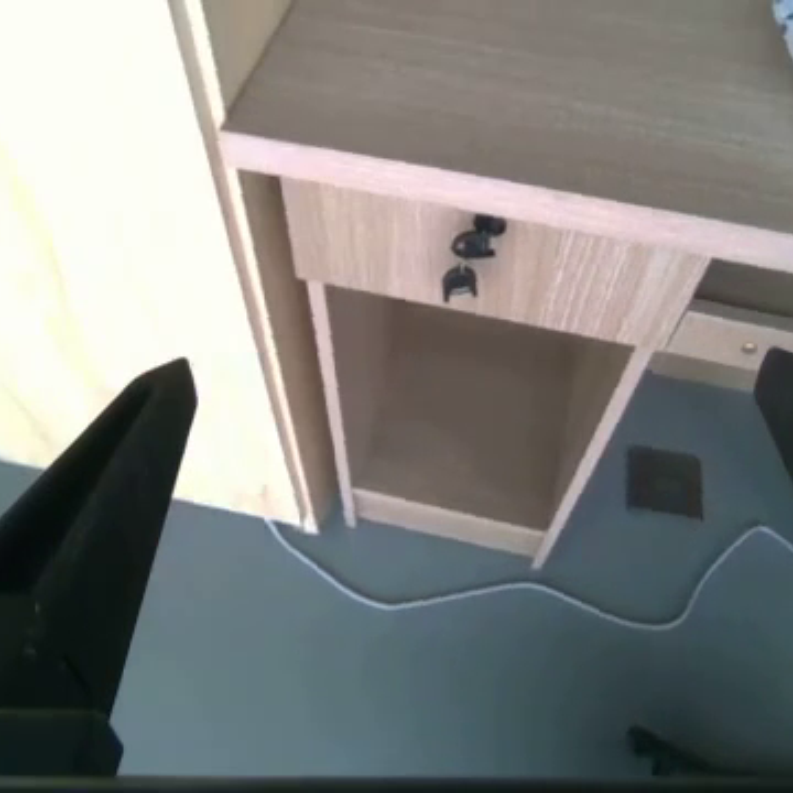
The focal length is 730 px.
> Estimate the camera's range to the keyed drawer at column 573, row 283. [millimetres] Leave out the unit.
511
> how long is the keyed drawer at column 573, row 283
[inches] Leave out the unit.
11.2
